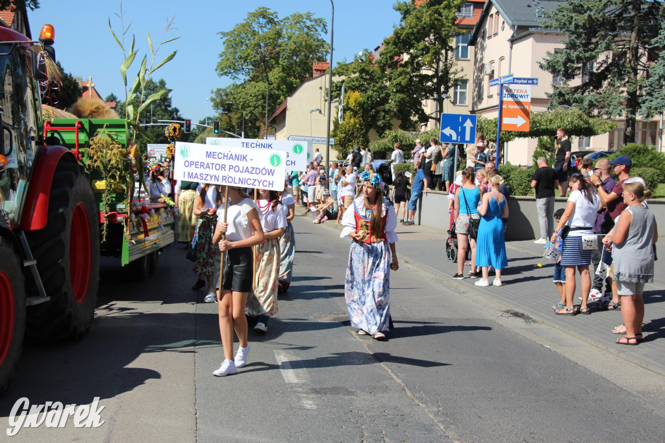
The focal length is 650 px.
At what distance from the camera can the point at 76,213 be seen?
21.6ft

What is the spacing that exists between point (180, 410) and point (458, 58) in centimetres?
5033

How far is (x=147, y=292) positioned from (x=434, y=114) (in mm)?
48027

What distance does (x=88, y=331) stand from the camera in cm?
666

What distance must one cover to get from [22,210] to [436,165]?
1573 centimetres

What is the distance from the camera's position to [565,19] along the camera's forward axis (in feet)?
113

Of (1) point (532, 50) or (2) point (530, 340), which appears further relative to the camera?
(1) point (532, 50)

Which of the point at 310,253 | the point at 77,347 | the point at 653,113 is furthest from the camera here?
the point at 653,113

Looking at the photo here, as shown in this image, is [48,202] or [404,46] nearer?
[48,202]

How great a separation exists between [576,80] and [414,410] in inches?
1671

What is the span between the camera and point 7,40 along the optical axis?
551cm

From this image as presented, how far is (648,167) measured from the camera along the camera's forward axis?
24219 mm

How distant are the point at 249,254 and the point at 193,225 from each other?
18.5 ft

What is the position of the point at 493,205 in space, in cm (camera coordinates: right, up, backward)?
(257, 25, -1034)

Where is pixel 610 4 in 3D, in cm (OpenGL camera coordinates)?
(1459, 1138, -3397)

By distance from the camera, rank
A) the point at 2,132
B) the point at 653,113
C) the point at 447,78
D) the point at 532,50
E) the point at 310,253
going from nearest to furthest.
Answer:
the point at 2,132
the point at 310,253
the point at 653,113
the point at 532,50
the point at 447,78

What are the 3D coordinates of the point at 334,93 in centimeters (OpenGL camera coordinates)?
(13, 1033, -5206)

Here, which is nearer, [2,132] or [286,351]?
[2,132]

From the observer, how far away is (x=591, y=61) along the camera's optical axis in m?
34.9

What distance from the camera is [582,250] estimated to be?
8188 mm

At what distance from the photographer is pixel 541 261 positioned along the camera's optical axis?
12734 millimetres

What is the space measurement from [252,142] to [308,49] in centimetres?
6463

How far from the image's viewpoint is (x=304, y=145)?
962 cm
